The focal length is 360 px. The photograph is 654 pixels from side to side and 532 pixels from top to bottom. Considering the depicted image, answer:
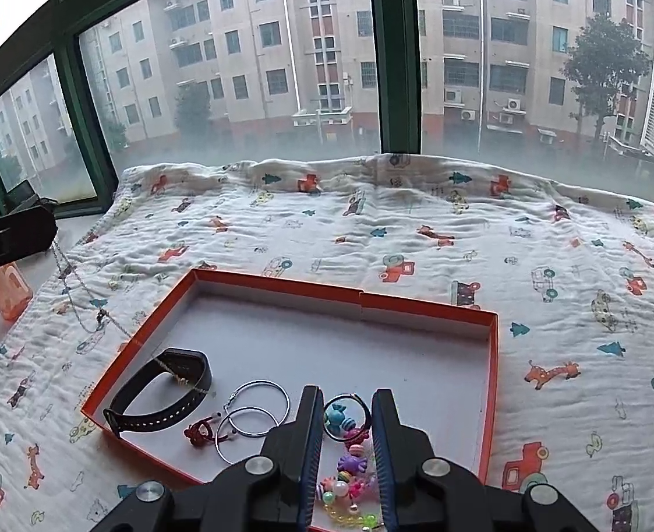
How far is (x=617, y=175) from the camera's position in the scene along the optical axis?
0.41 meters

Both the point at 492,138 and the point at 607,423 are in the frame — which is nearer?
the point at 607,423

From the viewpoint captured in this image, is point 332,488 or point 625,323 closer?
point 332,488

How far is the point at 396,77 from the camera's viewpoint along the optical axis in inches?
16.39

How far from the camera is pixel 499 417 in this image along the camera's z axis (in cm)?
22.0

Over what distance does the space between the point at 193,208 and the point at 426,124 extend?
371 millimetres

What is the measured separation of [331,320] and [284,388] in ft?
0.26

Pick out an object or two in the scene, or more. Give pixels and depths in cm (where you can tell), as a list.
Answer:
- white floor (593,407): 20.4 cm
- small dark ring (350,405)

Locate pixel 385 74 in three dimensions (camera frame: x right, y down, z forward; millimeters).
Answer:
(73, -252, 416)

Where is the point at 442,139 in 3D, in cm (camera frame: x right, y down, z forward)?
(16.4, -18.7, 48.1)

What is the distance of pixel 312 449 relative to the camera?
86mm

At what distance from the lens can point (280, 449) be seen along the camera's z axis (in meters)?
0.08

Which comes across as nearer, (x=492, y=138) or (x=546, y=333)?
(x=546, y=333)

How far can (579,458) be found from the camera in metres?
0.18

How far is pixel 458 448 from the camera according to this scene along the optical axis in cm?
20.5

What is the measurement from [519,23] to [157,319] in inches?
22.14

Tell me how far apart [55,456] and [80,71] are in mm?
684

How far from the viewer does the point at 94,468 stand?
214 mm
